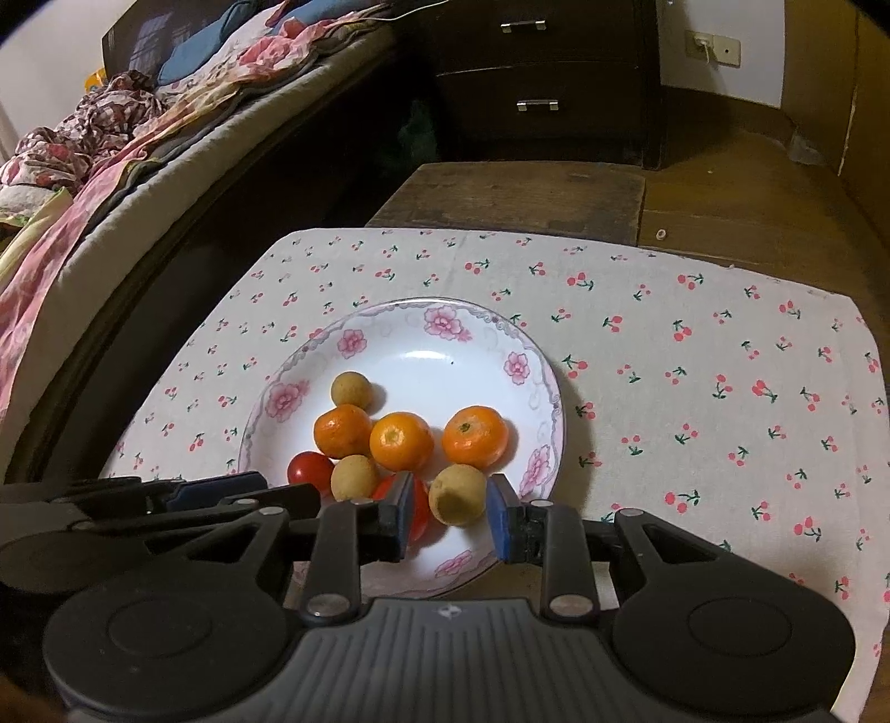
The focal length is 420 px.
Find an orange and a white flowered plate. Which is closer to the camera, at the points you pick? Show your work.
Orange: at (477, 435), depth ≈ 20.2 cm
White flowered plate: at (434, 357), depth ≈ 26.3 cm
Compare the depths: 20.2 < 26.3
Closer to the camera: orange
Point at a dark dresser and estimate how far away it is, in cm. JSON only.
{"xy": [533, 79], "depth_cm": 70.8}
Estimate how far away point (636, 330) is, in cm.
24.8
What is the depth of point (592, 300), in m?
0.270
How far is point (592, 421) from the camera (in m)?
0.223
